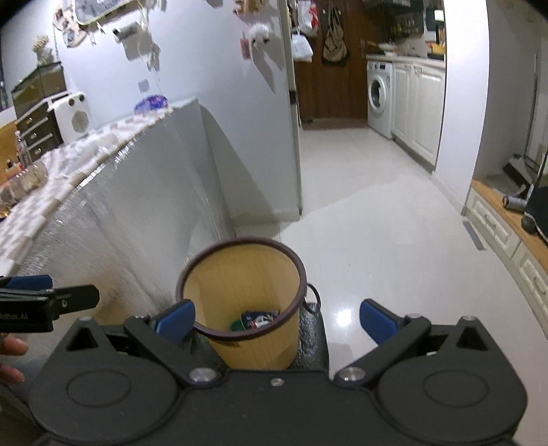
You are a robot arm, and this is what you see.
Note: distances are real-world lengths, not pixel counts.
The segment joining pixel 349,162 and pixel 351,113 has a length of 4.5 feet.
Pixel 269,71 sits 3.1 feet from the camera.
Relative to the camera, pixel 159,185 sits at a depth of 2.0 feet.
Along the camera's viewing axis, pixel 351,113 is 9.5 feet out.
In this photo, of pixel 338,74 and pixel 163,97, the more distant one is pixel 338,74.
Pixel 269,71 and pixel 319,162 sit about 3.8 feet from each other.
